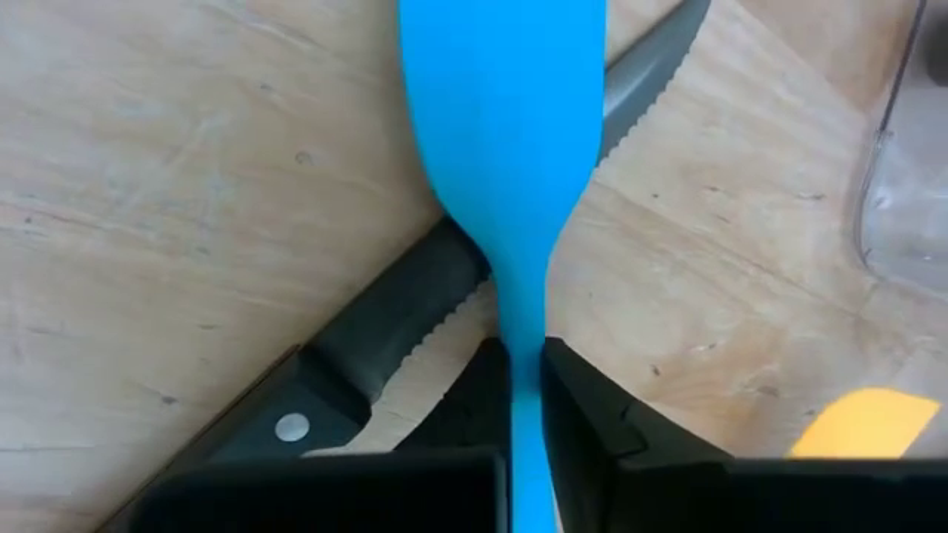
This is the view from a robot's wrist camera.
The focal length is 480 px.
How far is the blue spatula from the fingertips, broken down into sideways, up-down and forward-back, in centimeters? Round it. left by 1 / up by 6 / back by 2
